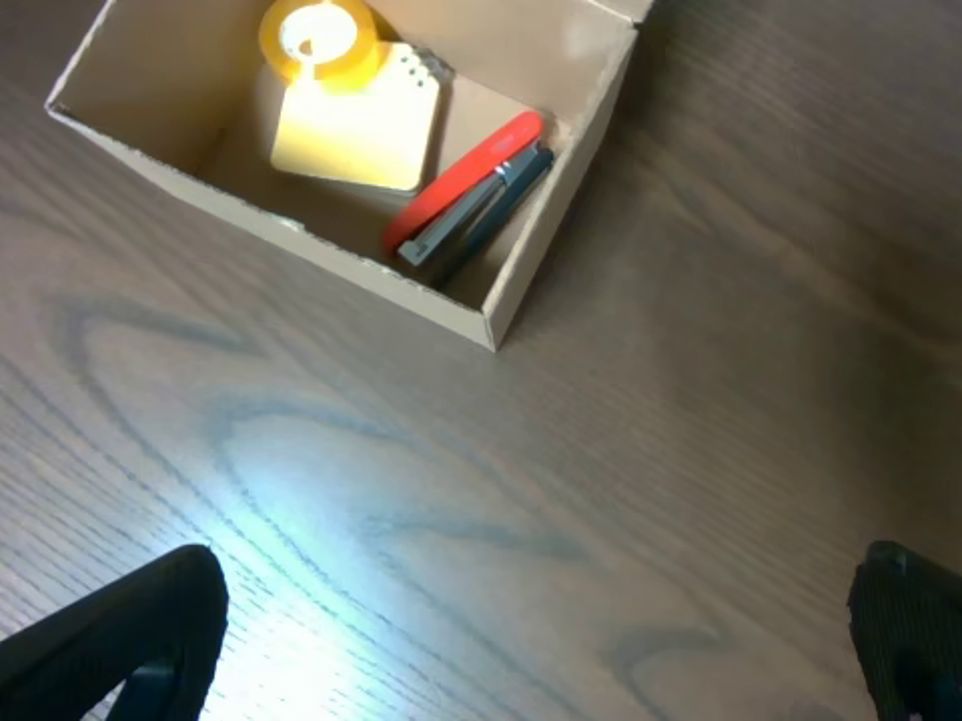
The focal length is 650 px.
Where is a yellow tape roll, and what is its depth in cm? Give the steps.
Location: (321, 47)
Edge pixels: (261, 46), (383, 46)
Apparent size = 383 - 261 = 122 px
Actual size ~ 6.1 cm
Distance from the camera = focal length * actual size / apparent size = 650 * 6.1 / 122 = 32.5 cm
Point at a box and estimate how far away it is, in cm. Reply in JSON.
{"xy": [161, 87], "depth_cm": 29.2}
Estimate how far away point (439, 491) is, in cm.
33.0
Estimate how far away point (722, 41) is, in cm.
36.4
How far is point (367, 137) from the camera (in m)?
0.336
